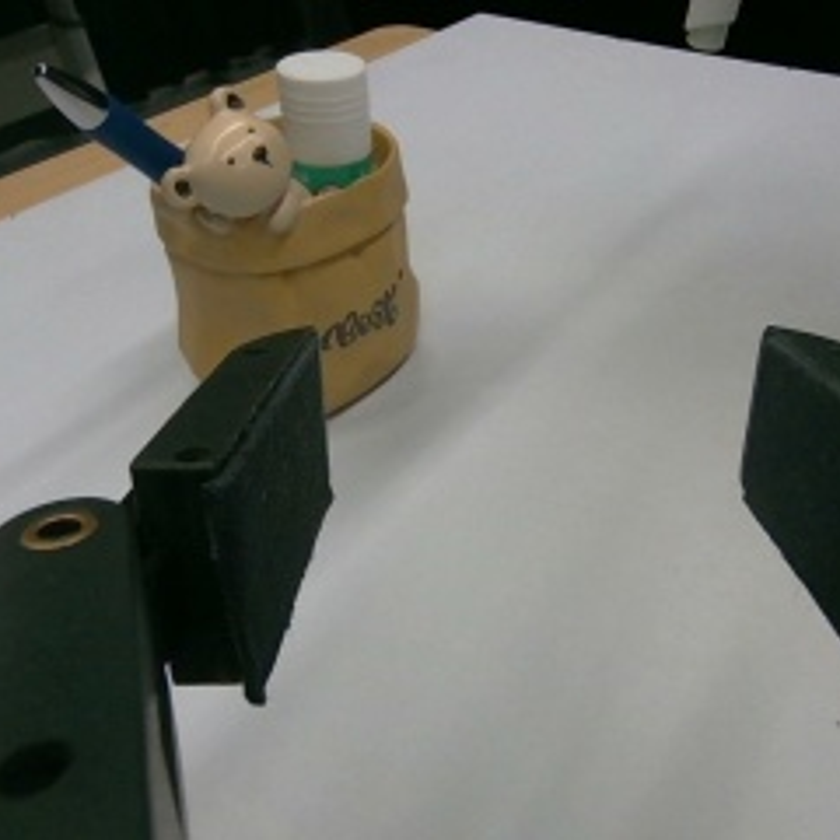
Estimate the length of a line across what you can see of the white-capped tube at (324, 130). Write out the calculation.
Actual span ≈ 3.8 cm
Opposite edges: (320, 50), (328, 186)
Span in the image = √((328 − 320)² + (186 − 50)²) = 136 px
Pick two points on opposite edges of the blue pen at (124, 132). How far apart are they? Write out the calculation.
Actual span ≈ 3.9 cm
Opposite edges: (35, 70), (173, 166)
Span in the image = √((173 − 35)² + (166 − 70)²) = 168 px
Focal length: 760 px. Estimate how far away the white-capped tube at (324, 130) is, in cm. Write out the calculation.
Depth = focal length × actual span ÷ span in the image = 760 × 3.8 ÷ 136 = 21.2 cm
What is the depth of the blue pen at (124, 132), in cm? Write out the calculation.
Depth = focal length × actual span ÷ span in the image = 760 × 3.9 ÷ 168 = 17.6 cm
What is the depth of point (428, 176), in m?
0.398
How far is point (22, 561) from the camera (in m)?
0.068
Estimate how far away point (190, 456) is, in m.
0.077
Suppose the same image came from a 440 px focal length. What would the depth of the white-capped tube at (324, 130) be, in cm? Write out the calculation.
Depth = focal length × actual span ÷ span in the image = 440 × 3.8 ÷ 136 = 12.3 cm
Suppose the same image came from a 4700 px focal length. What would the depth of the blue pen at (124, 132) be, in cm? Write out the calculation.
Depth = focal length × actual span ÷ span in the image = 4700 × 3.9 ÷ 168 = 109.1 cm
